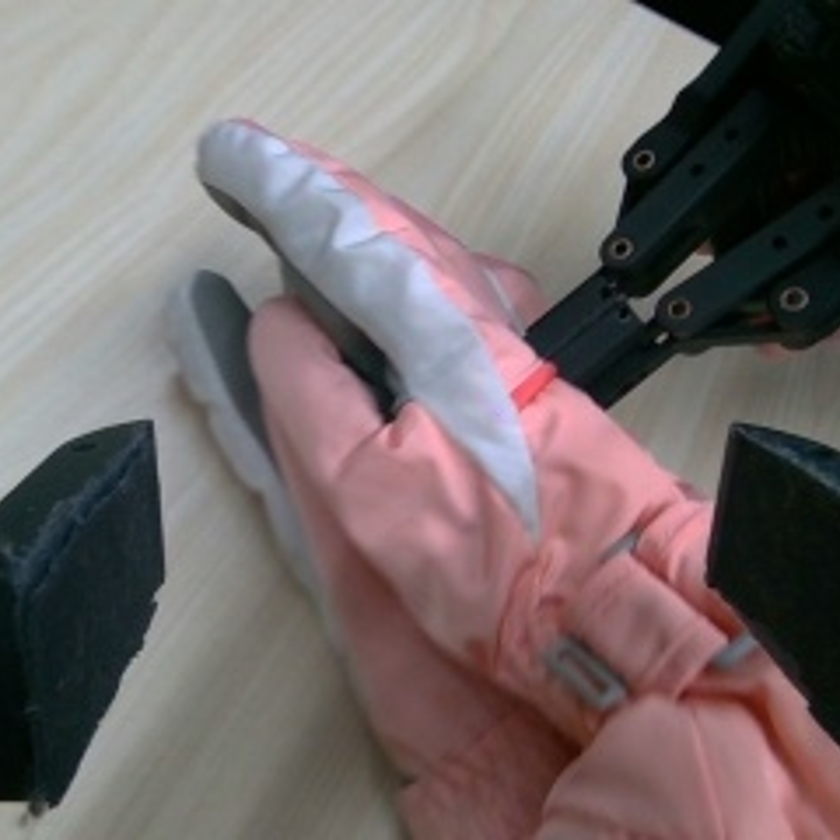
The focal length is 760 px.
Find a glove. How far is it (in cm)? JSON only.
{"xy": [579, 712], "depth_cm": 14.4}
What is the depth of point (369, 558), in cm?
15.9
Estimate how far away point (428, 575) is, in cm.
15.4
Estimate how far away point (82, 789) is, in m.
0.167
